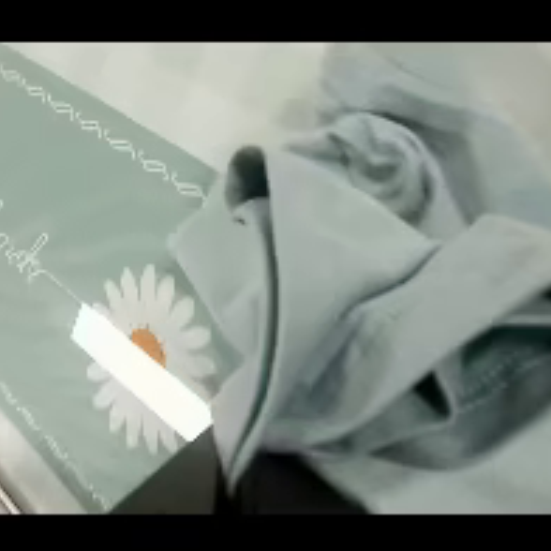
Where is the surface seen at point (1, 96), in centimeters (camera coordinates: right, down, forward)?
(-22.1, -14.4, 51.4)

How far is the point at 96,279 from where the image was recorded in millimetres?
451

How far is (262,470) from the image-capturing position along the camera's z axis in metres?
0.152

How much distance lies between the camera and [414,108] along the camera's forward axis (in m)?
0.309

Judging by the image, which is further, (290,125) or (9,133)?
(9,133)

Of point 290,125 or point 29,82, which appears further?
point 29,82

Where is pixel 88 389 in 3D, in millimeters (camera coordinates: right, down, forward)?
(-138, 84, 463)

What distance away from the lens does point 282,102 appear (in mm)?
358

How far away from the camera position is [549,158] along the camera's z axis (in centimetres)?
28.2

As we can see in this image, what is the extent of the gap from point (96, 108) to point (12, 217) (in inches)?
4.99

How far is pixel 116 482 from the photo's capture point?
44.8cm

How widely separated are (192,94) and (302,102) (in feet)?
0.270

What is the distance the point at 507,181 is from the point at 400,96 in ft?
0.215

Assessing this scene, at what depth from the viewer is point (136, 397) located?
0.434 metres

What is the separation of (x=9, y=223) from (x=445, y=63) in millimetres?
360

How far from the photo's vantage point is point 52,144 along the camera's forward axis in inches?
18.79

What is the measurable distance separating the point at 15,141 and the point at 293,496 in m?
0.450

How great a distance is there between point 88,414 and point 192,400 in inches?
4.27

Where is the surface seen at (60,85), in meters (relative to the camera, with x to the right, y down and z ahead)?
(-0.158, -0.139, 0.471)

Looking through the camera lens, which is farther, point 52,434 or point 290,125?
point 52,434

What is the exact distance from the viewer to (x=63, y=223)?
0.471 meters
